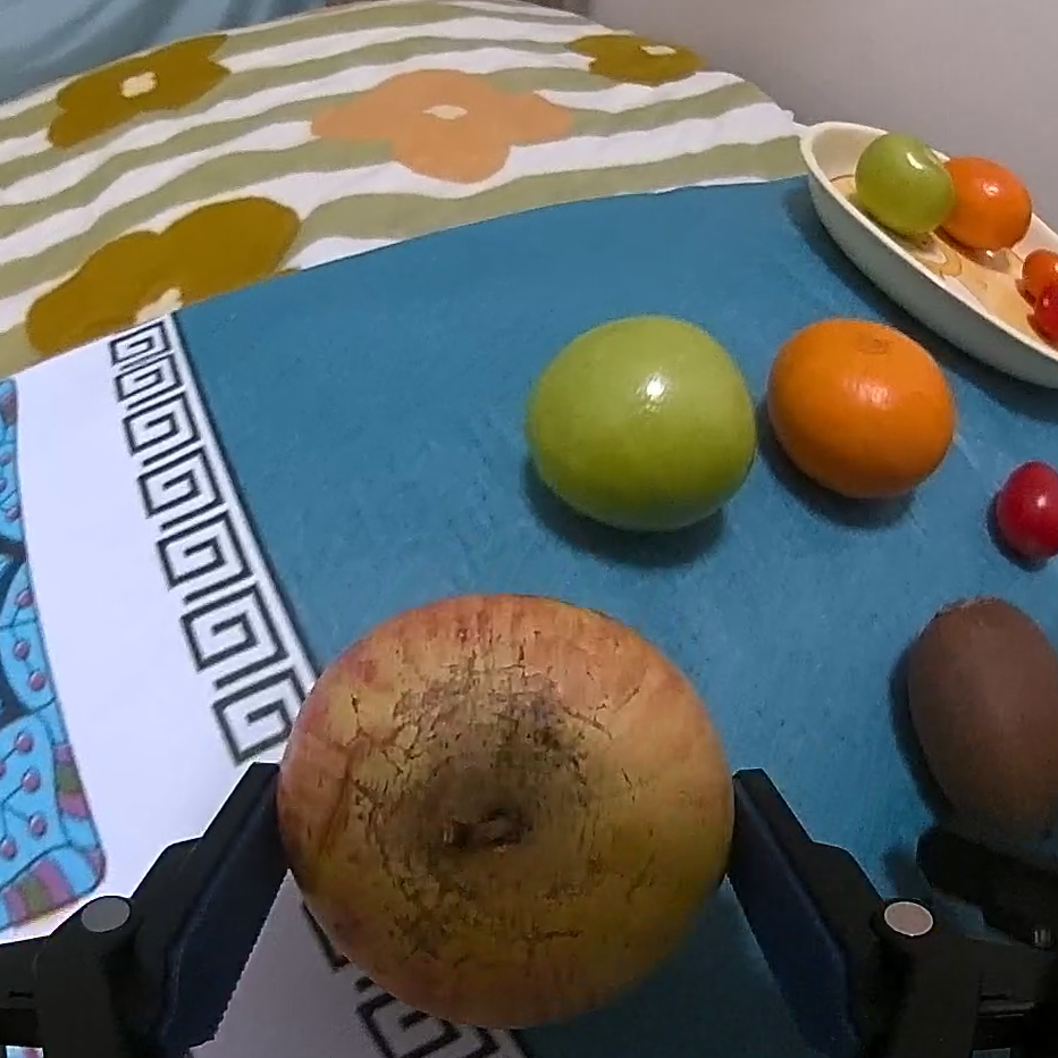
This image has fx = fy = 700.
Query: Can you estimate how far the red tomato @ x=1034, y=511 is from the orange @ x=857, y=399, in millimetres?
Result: I get 83mm.
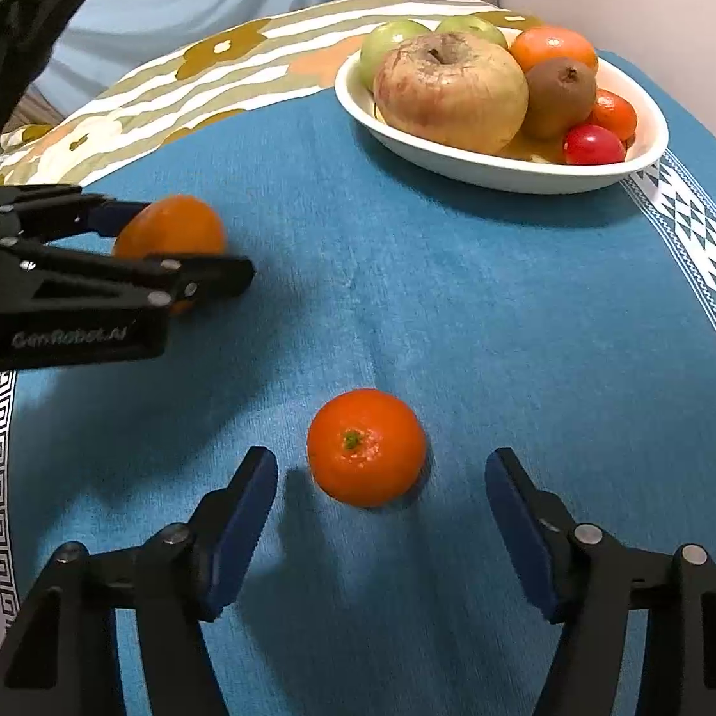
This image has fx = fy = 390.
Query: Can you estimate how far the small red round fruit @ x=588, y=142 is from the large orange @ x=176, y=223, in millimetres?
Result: I get 194mm.
